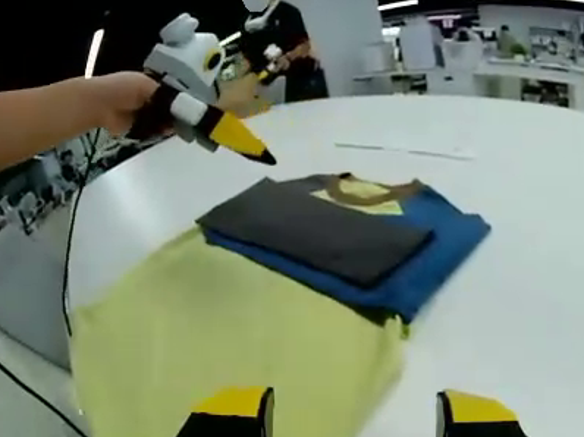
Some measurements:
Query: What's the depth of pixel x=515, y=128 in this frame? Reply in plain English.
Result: From the lens, pixel x=515, y=128 is about 0.492 metres away.
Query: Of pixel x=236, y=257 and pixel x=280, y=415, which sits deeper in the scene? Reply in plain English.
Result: Between pixel x=236, y=257 and pixel x=280, y=415, the more distant from the lens is pixel x=236, y=257.
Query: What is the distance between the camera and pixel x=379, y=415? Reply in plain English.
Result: The camera is separated from pixel x=379, y=415 by 0.144 metres.
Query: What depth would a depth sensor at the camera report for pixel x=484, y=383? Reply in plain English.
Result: The distance between the lens and pixel x=484, y=383 is 0.135 metres.
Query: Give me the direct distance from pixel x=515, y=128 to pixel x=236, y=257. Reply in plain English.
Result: The distance from pixel x=515, y=128 to pixel x=236, y=257 is 0.576 metres.
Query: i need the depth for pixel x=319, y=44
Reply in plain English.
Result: The camera is separated from pixel x=319, y=44 by 2.647 metres.
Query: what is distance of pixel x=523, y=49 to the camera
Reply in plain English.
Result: The depth of pixel x=523, y=49 is 3.287 metres.
